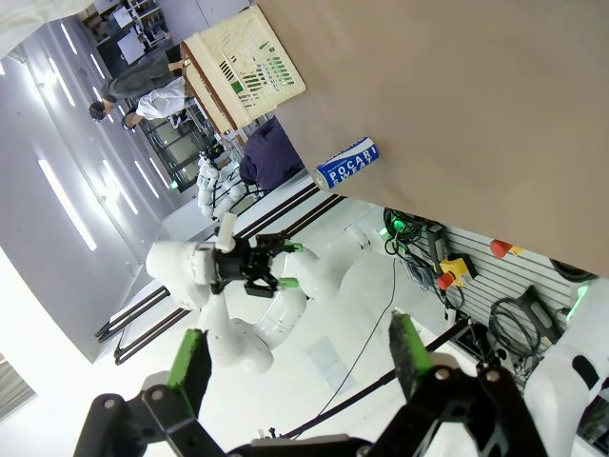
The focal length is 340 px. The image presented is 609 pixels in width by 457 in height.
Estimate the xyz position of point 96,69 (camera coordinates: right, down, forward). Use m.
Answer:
(-5.169, -4.176, 6.725)

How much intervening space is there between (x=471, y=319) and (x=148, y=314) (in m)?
1.59

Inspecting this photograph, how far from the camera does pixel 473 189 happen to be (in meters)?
0.48

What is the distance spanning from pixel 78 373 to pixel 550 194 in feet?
7.59

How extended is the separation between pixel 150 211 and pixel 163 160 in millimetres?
1578

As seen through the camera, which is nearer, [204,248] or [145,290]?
[204,248]

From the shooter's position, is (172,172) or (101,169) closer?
(101,169)

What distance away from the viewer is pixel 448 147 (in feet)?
1.54

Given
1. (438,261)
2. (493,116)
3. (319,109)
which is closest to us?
(493,116)

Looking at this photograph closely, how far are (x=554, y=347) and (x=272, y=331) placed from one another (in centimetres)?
76.9

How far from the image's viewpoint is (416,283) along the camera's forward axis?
129.4cm

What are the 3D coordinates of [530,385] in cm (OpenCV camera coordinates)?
(33.2, 21.8, 38.8)

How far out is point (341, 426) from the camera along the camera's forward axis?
1.15 m

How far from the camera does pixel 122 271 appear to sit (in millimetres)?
3366

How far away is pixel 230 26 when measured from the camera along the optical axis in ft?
2.25

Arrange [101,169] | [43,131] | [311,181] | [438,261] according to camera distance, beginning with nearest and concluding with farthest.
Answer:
[438,261]
[311,181]
[43,131]
[101,169]

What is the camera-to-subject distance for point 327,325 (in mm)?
1457

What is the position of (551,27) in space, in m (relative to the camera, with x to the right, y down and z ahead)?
(0.225, -0.189, 0.207)

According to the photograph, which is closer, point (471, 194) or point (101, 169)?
point (471, 194)

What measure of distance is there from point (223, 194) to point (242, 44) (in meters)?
2.71

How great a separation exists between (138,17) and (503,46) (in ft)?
28.69

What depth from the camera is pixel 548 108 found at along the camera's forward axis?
10.68 inches

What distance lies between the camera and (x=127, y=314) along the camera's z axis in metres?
1.63
